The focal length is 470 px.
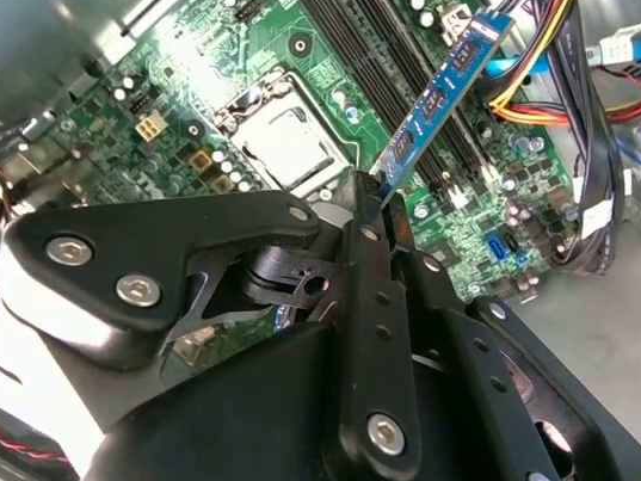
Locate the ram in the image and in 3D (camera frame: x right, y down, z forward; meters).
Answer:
[439,100], at (0.038, -0.045, 0.150)

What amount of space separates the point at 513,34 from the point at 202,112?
0.544ft

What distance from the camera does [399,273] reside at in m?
0.13

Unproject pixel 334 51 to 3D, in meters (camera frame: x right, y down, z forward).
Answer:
(0.007, -0.094, 0.235)

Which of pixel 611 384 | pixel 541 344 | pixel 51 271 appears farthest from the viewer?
pixel 611 384

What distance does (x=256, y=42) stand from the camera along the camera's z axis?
236 mm

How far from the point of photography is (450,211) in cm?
25.5

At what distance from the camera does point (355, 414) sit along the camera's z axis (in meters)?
0.07

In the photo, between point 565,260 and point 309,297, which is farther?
point 565,260

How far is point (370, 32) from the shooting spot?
0.23 metres

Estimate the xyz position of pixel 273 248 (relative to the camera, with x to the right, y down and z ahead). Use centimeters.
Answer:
(-1.1, 0.2, 11.2)

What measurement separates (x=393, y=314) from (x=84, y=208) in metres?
0.06

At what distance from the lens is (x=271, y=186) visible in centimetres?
27.2

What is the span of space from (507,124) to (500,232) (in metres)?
0.07

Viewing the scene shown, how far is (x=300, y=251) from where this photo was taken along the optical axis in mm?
119

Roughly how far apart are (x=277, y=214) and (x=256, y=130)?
15.2cm

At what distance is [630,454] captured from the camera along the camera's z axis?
0.284 feet

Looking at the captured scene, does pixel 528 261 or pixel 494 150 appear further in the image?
pixel 528 261
